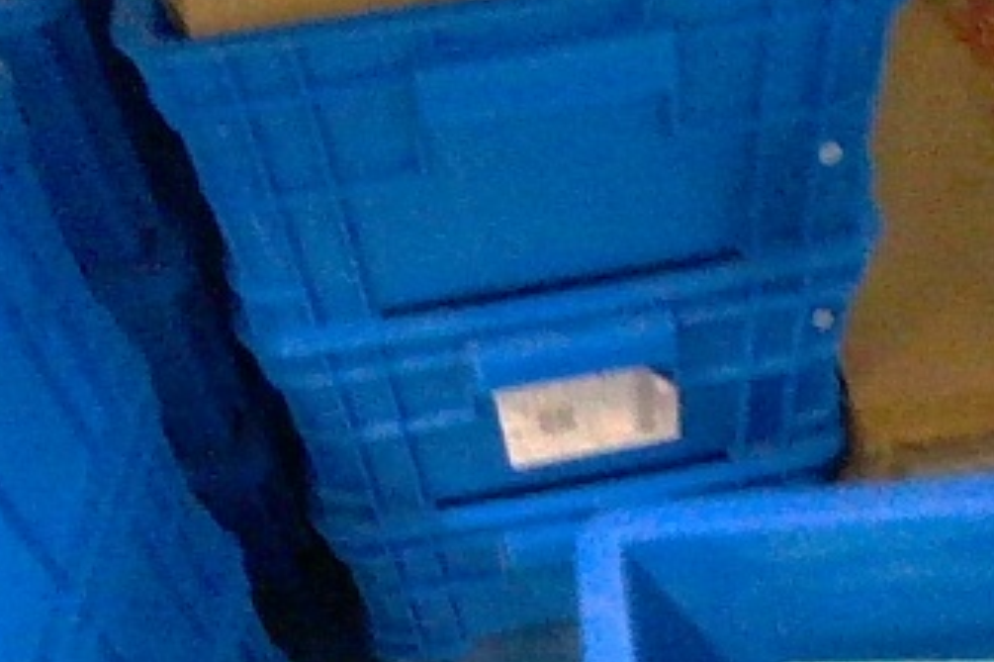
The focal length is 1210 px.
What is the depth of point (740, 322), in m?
0.609
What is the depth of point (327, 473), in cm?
65.0
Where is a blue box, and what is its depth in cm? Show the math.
Location: (648, 120)
Endpoints: (169, 119), (881, 48)
Span in the image = √((881 − 169)² + (119 − 48)²) = 716 px
True span ≈ 29.6 cm
Depth = focal length × true span ÷ span in the image = 1210 × 29.6 ÷ 716 = 50.0 cm
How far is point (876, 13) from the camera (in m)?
0.498
